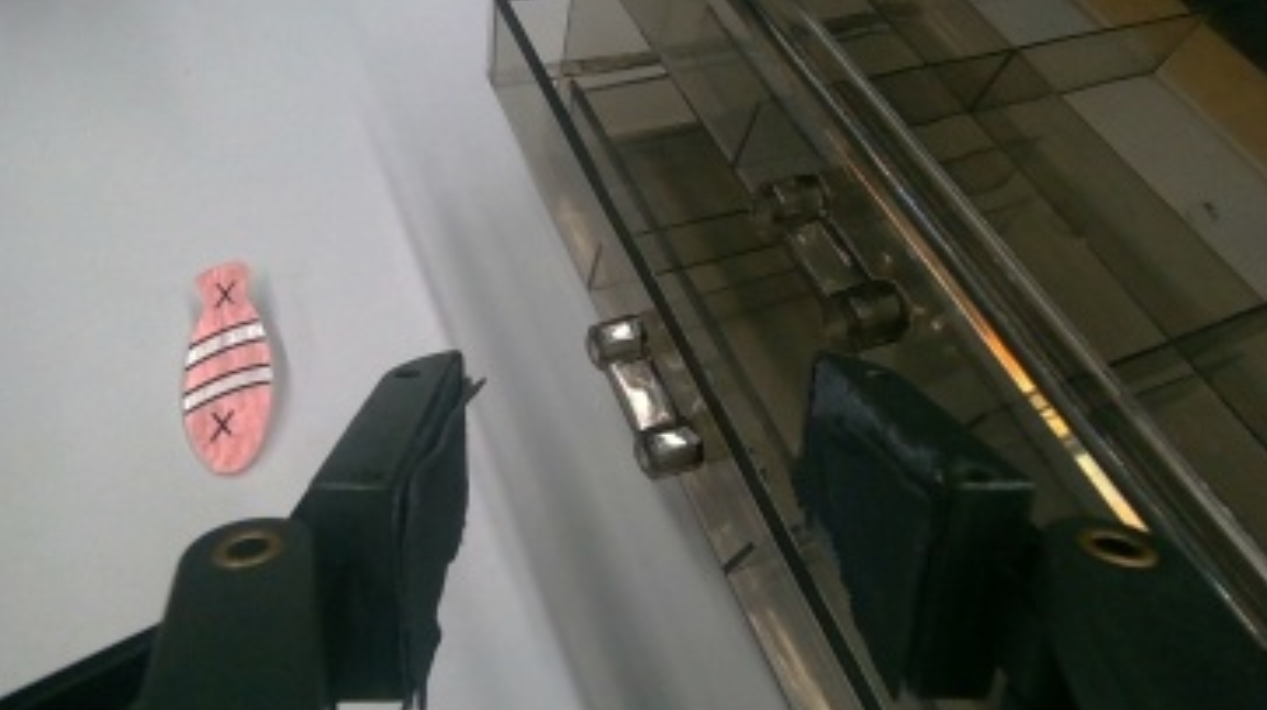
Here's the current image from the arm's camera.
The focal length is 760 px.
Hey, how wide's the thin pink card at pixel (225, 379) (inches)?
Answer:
0.9 inches.
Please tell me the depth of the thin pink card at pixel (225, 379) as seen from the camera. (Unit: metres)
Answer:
0.194 metres.
